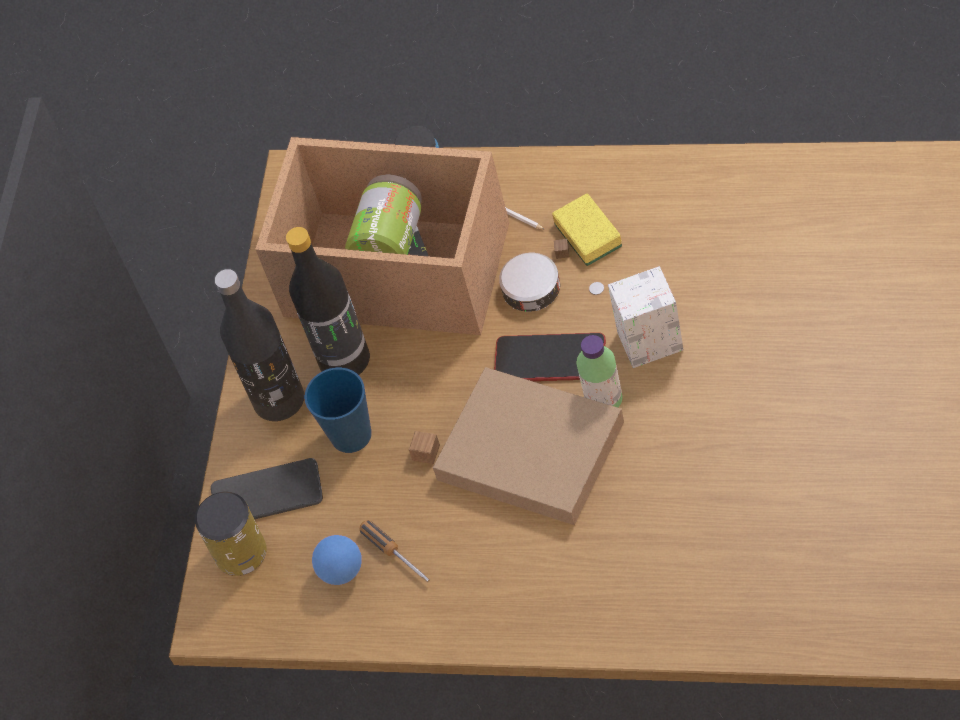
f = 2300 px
### What's the z-distance of the phone at (276,488) from the camera?
Maybe 3.20 m.

### Determine whether the spot at (563,135) is located at a distance greater than 10 m from the camera.
No

### How far does the bottle at (598,372) lie from the point of view of this shot?
3.11 m or so.

### So how far away from us is the screwdriver at (385,544) in this picture?
I'd say 3.11 m.

### Hey, which is nearer the camera, the spot at (76,97) or the jar at (386,216)?
I'd say the jar at (386,216).

### How far is the spot at (949,692) from where the picture was taken?
I'd say 3.68 m.

### What is the Euclidean distance between the jar at (386,216) and the phone at (276,488)?
About 0.41 m.

